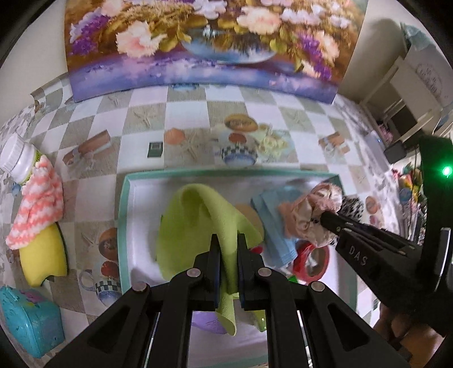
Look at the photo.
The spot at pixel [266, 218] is 1.8 cm above the work surface.
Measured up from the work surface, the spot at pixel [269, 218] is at 2.0 cm.
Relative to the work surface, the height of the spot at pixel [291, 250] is 2.7 cm.
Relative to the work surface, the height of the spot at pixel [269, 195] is 2.4 cm.
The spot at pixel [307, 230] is 4.4 cm above the work surface.
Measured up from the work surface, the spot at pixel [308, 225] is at 4.6 cm.
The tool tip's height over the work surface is 6.7 cm.
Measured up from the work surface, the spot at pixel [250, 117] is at 0.0 cm.
